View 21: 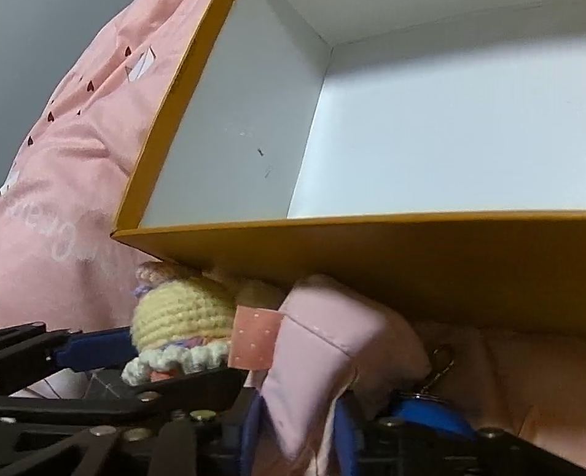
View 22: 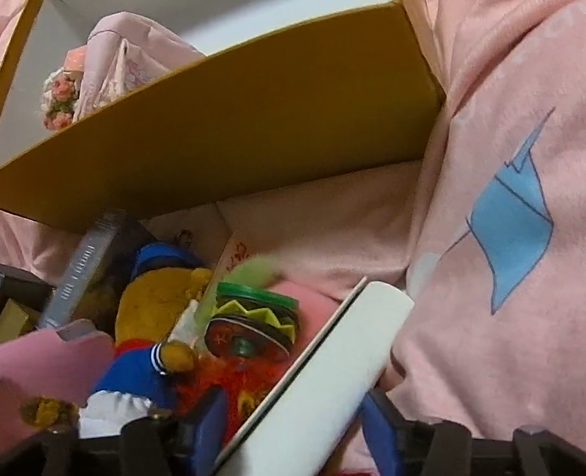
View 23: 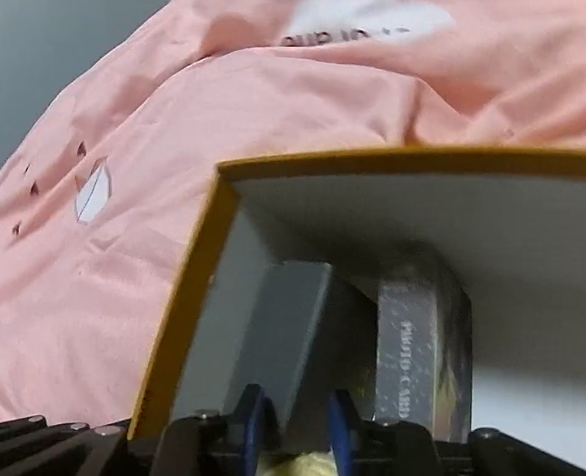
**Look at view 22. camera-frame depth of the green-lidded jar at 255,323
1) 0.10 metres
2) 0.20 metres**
2) 0.20 metres

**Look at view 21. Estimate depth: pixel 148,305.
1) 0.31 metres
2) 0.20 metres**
2) 0.20 metres

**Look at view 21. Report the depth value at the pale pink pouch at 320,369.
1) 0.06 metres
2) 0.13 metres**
2) 0.13 metres

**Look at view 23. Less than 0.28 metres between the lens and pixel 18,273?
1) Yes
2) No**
2) No

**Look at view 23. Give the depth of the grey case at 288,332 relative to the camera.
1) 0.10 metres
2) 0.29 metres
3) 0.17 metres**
3) 0.17 metres

